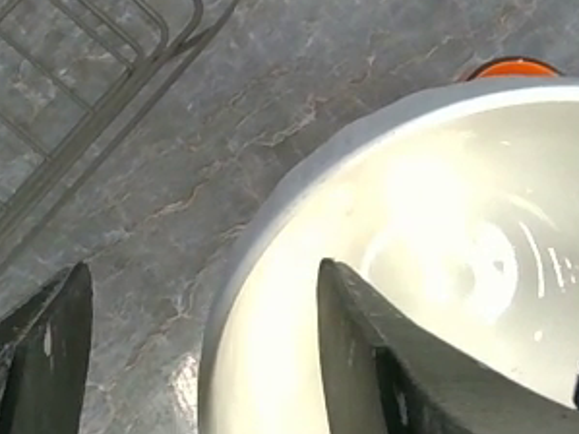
The surface at (411, 396) appears at a camera distance of 8.8 centimetres.
The surface at (545, 405) appears at a camera distance of 8.5 centimetres.
The surface at (562, 155) appears at a camera distance of 14.6 centimetres.
The surface at (384, 433) appears at a camera distance of 9.6 centimetres.
The surface at (213, 285) appears at a camera distance of 38.6 centimetres.
The surface at (173, 219) appears at a camera distance of 38.2 centimetres.
From the lens, the surface at (41, 61) is about 36.7 centimetres away.
As the crow flies, the surface at (213, 285) to the surface at (384, 433) is 29.5 centimetres.
